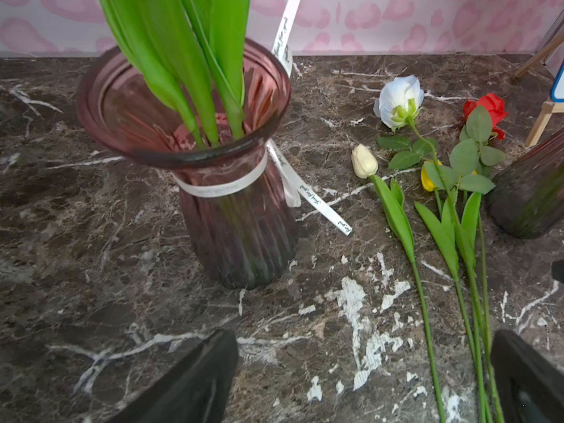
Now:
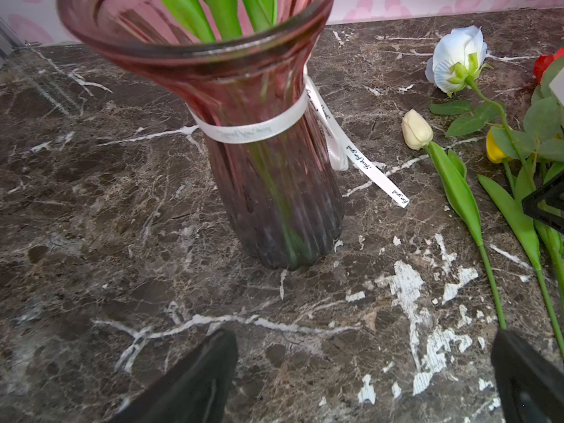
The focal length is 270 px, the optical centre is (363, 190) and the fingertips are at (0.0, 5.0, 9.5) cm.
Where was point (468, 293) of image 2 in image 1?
[401, 302]
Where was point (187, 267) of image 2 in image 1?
[148, 290]
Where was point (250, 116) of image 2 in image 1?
[222, 179]
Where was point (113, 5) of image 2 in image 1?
[114, 98]
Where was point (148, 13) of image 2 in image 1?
[141, 101]
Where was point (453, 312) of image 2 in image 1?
[389, 318]
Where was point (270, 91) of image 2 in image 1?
[239, 163]
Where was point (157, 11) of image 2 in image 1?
[149, 99]
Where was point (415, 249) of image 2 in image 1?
[360, 266]
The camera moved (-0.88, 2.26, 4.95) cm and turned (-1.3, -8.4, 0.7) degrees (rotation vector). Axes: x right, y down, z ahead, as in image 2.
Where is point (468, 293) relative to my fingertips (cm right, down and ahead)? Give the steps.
Same point in image 1: (401, 302)
Lens distortion: small
With the camera's turn undone = (401, 302) rotated by (1.3, 8.4, -0.7) degrees = (443, 298)
Parallax in x = 443 - 468 = -25 px
Pixels from centre = 443 - 363 = 80 px
Depth = (focal length * move right - pixels from centre * move ahead) / parallax = (270 * (-0.88) - 80 * 4.95) / (-25) = (-237.6 - 396) / (-25) = -633.6 / (-25) = 25.3 cm
Right of the camera ~ 9.9 cm
Down from the camera ~ 9.1 cm
From the fingertips = (right, down, depth) - fingertips = (9.9, 9.1, 25.3) - (0.0, 5.0, 9.5) = (9.9, 4.1, 15.8) cm
Between the fingers? no
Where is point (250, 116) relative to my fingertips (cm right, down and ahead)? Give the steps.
Same point in image 1: (222, 179)
Lens distortion: small
With the camera's turn undone = (222, 179) rotated by (1.3, 8.4, -0.7) degrees = (269, 175)
Parallax in y = 175 - 116 = 59 px
Pixels from centre = 175 - 190 = -15 px
Depth = (focal length * move down - pixels from centre * move ahead) / parallax = (270 * 2.26 - (-15) * 4.95) / 59 = (610.2 - (-74.25)) / 59 = 684.45 / 59 = 11.6 cm
Right of the camera ~ -4.8 cm
Down from the camera ~ -3.0 cm
From the fingertips = (right, down, depth) - fingertips = (-4.8, -3.0, 11.6) - (0.0, 5.0, 9.5) = (-4.8, -8.0, 2.1) cm
Between the fingers? no
